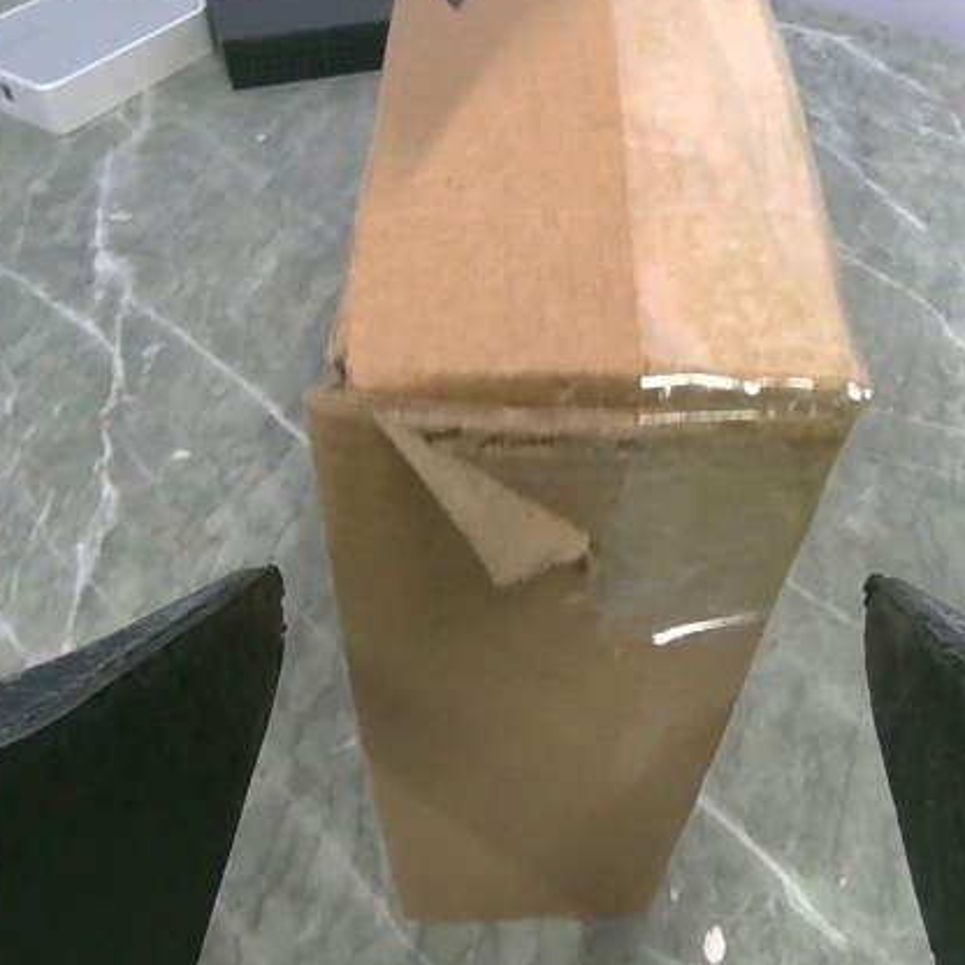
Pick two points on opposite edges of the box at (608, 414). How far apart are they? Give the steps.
Physical size ≈ 6.1 cm
Edge pixels: (309, 414), (857, 414)
Size in the image = 857 - 309 = 548 px
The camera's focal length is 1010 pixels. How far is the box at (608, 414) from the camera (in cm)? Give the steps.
Depth = focal length · physical size / size in the image = 1010 · 6.1 / 548 = 11.2 cm
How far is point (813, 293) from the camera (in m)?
0.12
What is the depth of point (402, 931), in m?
0.24
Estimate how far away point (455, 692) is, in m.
0.15
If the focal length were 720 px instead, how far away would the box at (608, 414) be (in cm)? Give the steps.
Depth = focal length · physical size / size in the image = 720 · 6.1 / 548 = 8.0 cm
